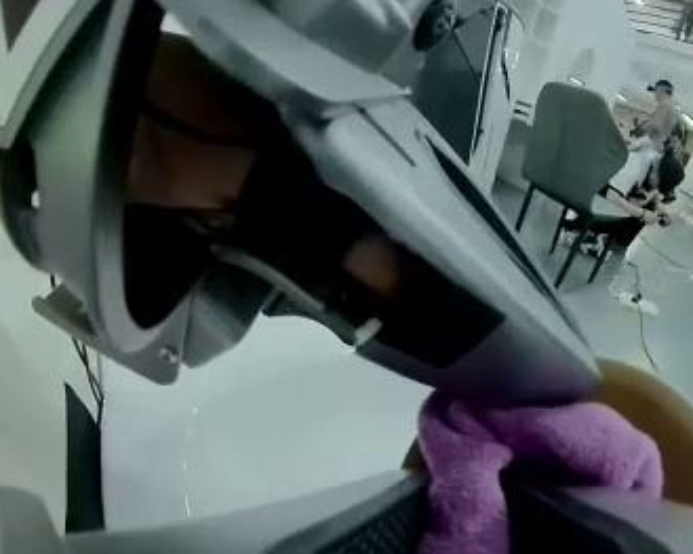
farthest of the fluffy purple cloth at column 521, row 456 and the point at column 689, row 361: the point at column 689, row 361
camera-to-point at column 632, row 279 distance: 1222 millimetres
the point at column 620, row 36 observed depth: 1909 millimetres
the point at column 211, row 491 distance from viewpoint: 175 millimetres
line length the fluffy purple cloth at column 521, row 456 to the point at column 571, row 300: 1323 millimetres
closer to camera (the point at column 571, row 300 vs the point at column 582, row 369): the point at column 582, row 369
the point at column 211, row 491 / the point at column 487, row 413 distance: 184 millimetres
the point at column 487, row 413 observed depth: 71 millimetres
